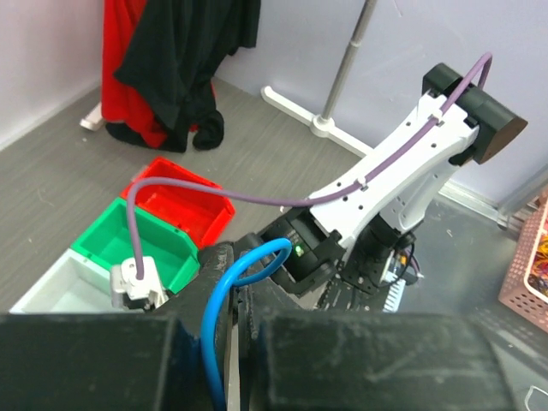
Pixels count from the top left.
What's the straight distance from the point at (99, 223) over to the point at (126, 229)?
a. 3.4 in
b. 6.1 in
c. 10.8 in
a. 3.4 in

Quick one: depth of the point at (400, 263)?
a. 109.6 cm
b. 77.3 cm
b. 77.3 cm

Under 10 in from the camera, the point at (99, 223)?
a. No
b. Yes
a. No

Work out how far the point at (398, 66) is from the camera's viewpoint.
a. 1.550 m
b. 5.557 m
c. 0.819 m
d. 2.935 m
c. 0.819 m

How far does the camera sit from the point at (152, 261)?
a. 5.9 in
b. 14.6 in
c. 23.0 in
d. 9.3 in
b. 14.6 in

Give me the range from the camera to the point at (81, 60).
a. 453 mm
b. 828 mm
b. 828 mm

